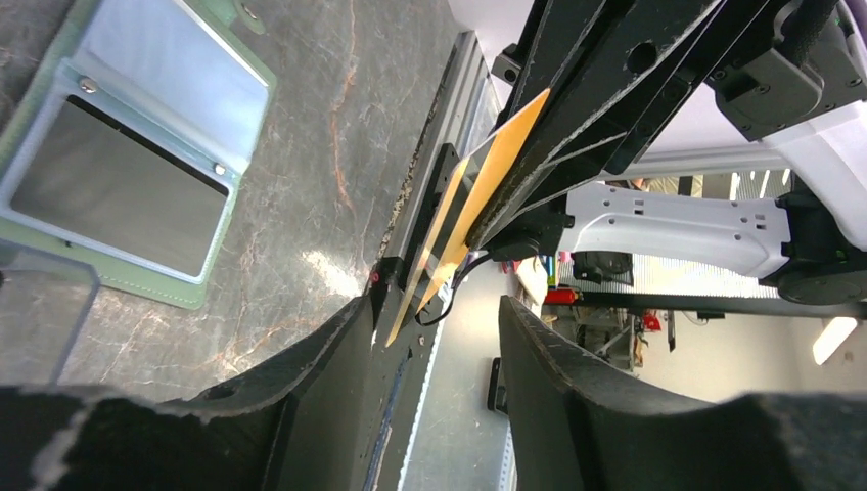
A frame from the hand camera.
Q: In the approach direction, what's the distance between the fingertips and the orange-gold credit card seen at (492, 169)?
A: 1.3 inches.
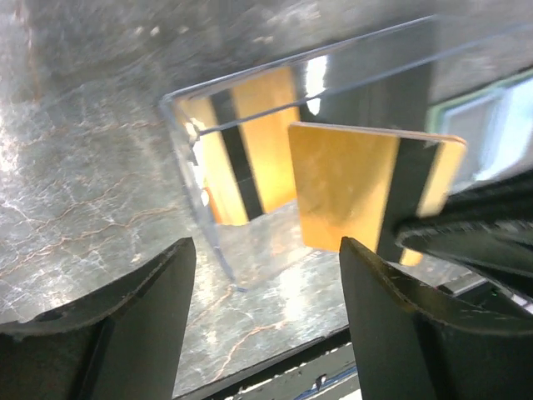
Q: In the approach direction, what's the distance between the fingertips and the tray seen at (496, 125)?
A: 7.4 inches.
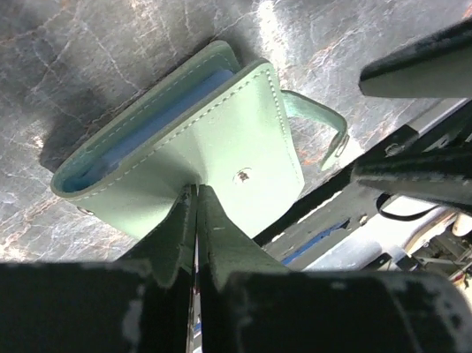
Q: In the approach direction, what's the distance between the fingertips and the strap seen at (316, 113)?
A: 1.1 inches.
